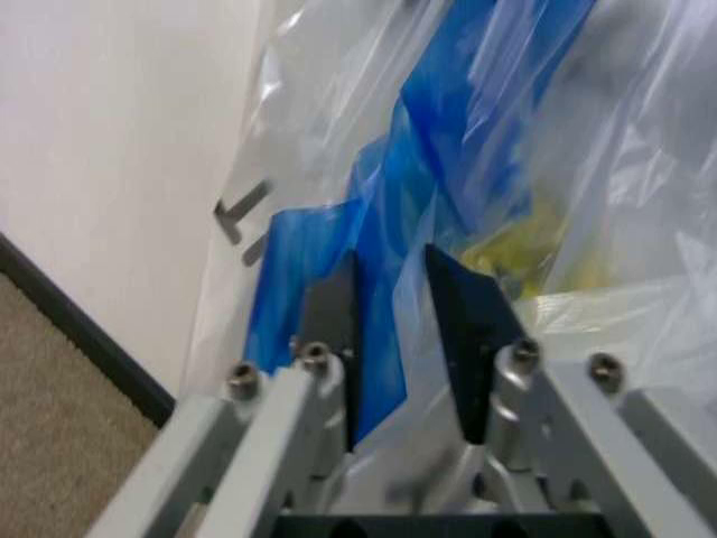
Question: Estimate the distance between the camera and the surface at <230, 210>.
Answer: 377 mm

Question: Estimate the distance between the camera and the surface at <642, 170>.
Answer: 186 mm

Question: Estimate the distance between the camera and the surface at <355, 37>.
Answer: 266 mm

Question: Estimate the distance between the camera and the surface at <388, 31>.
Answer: 249 mm

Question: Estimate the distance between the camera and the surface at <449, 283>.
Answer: 115 mm

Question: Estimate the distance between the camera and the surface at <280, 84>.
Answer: 306 mm

